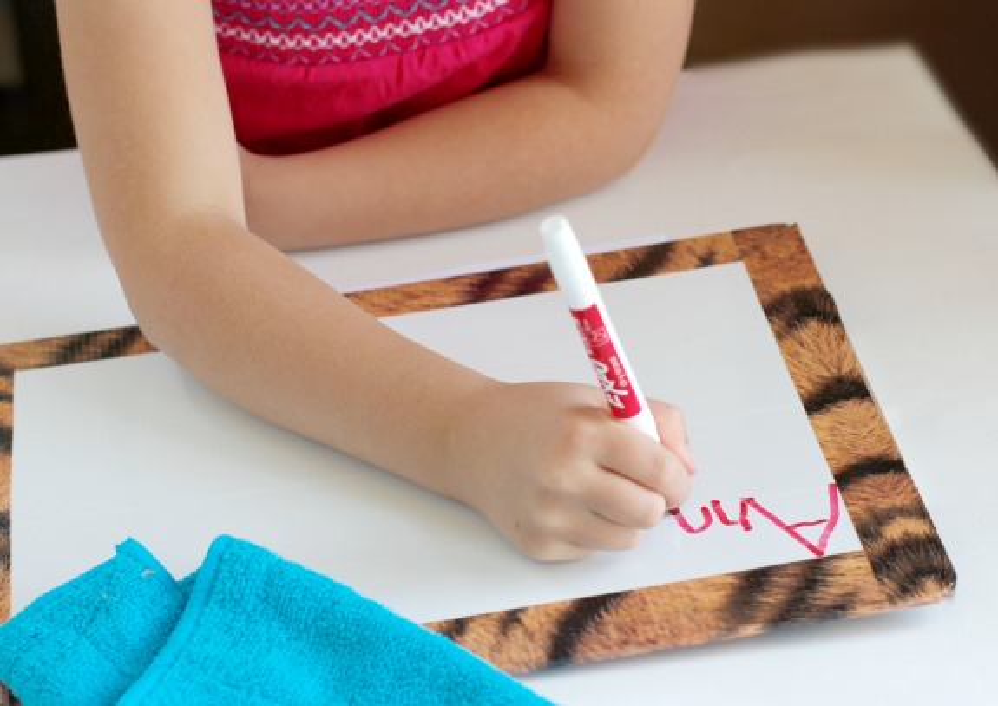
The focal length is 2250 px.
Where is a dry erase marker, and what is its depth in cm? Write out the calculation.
Position in the image: (594, 325)
Opposite edges: (549, 217), (655, 439)
Apparent size = √((655 - 549)² + (439 - 217)²) = 246 px
Real size ≈ 8.6 cm
Distance = focal length × real size / apparent size = 2250 × 8.6 / 246 = 78.7 cm
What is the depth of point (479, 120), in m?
1.044
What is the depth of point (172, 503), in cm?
86.5
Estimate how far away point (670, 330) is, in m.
0.919
